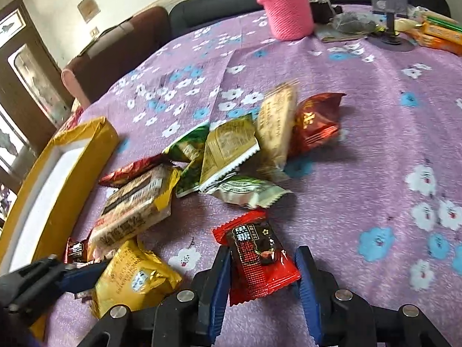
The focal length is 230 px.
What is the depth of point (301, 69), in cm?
25.4
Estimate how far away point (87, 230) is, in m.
0.199
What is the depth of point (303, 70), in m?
0.253
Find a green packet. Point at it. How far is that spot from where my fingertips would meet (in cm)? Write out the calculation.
Where the fingertips would meet: pixel (264, 256), depth ≈ 12.9 cm
Green packet: pixel (251, 193), depth ≈ 14.0 cm
Ahead = object depth - fingertip depth = 14.0 - 12.9 = 1.1 cm
Right of the fingertips ≈ -0.8 cm
Down from the fingertips ≈ -3.6 cm
Straight-line distance = √(ahead² + right² + down²) = √(1.1² + (-0.8)² + (-3.6)²) = 3.8 cm
